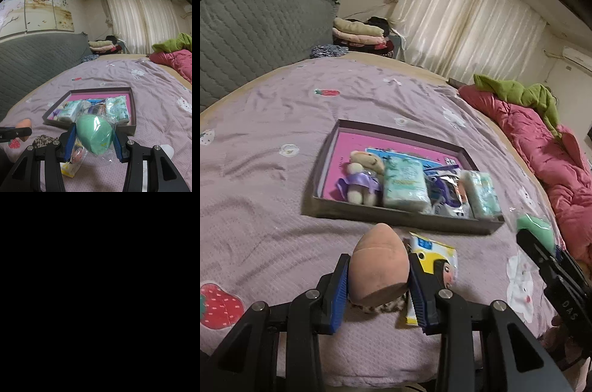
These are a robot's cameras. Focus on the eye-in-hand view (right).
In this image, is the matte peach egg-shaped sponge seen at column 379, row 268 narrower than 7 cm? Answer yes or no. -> Yes
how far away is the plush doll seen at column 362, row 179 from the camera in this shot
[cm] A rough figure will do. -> 23 cm
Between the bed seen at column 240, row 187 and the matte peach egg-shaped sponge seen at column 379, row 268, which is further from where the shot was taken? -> The bed
